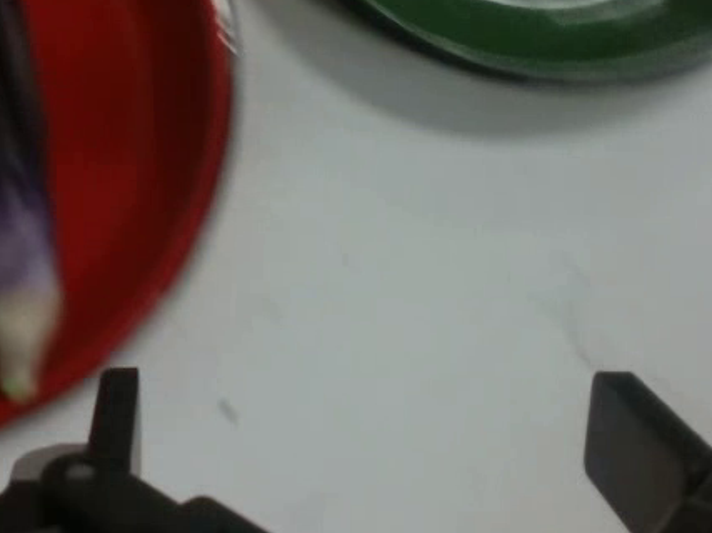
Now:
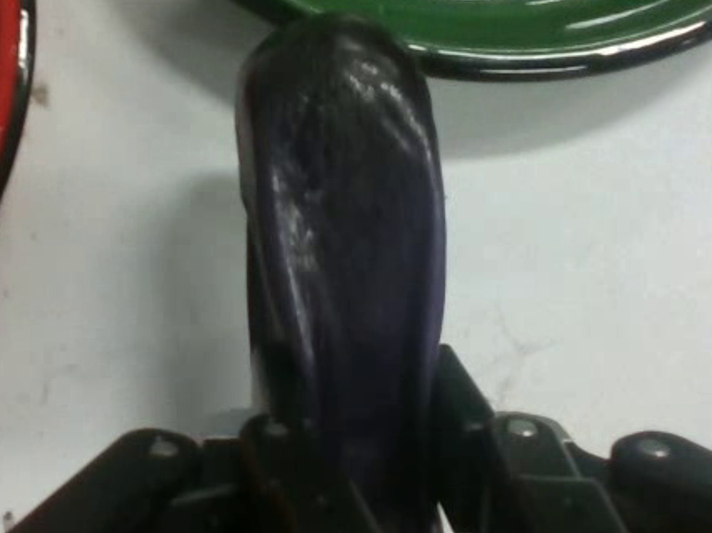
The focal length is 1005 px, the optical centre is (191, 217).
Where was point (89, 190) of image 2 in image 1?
[271, 171]
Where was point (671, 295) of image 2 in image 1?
[695, 237]
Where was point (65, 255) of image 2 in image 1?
[257, 219]
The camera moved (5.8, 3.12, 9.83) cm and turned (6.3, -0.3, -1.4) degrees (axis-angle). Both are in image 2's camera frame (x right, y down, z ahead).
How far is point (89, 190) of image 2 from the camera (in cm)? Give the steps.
Same point in image 1: (271, 171)
Lens distortion: small
Without the rotation = (271, 171) rotated by (-6.3, 0.3, 1.4) degrees = (276, 284)
Disparity in x = 276 − 89 = 187 px
Pixels from centre = 276 − 191 = 85 px
Depth = (focal length × move right − pixels from centre × move ahead) ÷ disparity = (1005 × 5.8 − 85 × 9.83) ÷ 187 = (5829 − 835.55) ÷ 187 = 4993.45 ÷ 187 = 26.7 cm
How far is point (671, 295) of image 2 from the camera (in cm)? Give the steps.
Same point in image 1: (695, 237)
Lens distortion: small
Without the rotation = (695, 237) rotated by (-6.3, 0.3, 1.4) degrees = (704, 361)
Disparity in y = 361 − 295 = 66 px
Pixels from centre = 361 − 217 = 144 px
Depth = (focal length × move down − pixels from centre × move ahead) ÷ disparity = (1005 × 3.12 − 144 × 9.83) ÷ 66 = (3135.6 − 1415.52) ÷ 66 = 1720.08 ÷ 66 = 26.1 cm
